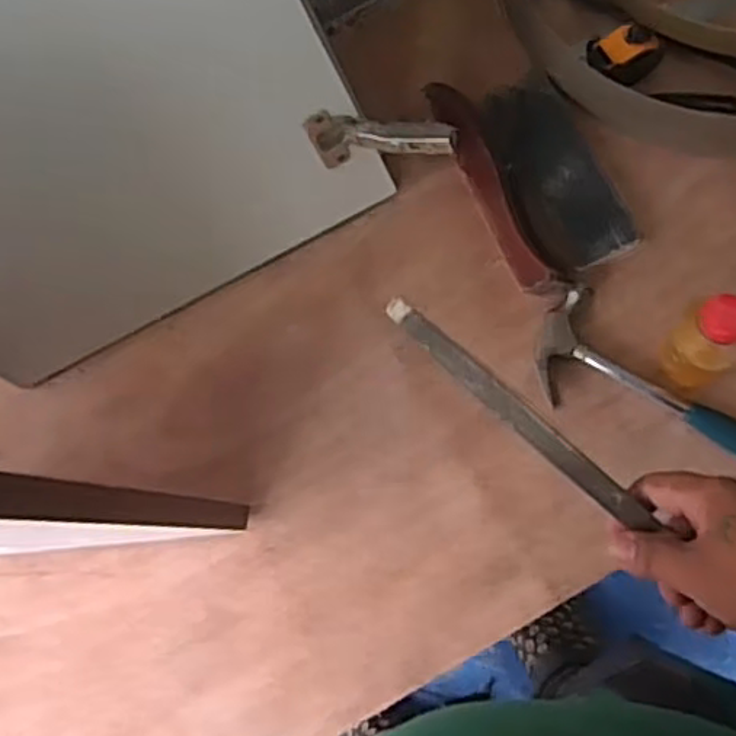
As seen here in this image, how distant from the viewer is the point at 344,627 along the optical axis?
0.721 m

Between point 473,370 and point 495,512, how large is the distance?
0.693 feet

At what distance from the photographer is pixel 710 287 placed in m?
0.680

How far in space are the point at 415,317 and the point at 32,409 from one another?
1.318 ft

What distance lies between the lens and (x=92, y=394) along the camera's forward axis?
30.62 inches

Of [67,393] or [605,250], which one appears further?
[67,393]

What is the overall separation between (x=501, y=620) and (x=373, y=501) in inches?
5.36

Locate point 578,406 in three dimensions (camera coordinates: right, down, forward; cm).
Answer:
(16.8, 3.1, 69.7)

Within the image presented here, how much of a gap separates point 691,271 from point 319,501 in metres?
0.352

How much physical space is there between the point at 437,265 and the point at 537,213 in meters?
0.097

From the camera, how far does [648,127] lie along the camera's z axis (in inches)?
27.26

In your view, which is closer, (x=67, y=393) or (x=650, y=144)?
(x=650, y=144)

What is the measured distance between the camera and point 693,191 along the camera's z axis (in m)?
0.691

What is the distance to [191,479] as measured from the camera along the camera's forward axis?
74.9cm

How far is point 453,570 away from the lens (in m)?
0.701

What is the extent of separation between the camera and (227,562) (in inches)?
29.03

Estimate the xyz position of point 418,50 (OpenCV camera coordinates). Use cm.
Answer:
(4.4, -28.0, 76.1)

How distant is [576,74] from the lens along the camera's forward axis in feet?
2.288

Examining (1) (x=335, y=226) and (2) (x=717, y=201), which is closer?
(2) (x=717, y=201)

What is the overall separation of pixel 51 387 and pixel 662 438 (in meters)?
0.497

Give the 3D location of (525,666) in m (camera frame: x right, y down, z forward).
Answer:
(0.216, 0.399, 1.215)
